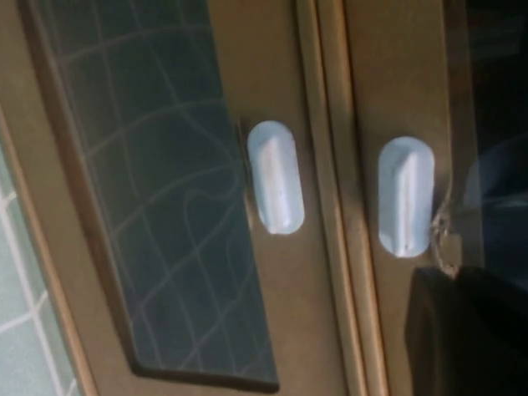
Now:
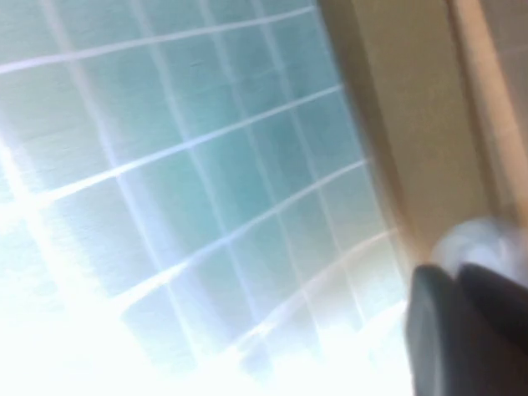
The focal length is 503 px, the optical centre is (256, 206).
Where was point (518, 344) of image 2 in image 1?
on the gripper
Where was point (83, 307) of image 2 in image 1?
out of view
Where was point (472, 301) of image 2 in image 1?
on the gripper
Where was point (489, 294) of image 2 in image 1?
on the gripper
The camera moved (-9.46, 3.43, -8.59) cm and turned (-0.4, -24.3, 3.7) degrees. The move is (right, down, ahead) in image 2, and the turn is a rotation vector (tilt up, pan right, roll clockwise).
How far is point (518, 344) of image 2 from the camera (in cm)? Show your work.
In image 1: it moves with the camera, so can't triangulate
Depth by eye ≈ 7.8 cm
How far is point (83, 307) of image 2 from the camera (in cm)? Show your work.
In image 1: out of view, so can't triangulate
Depth by eye ≈ 20.2 cm
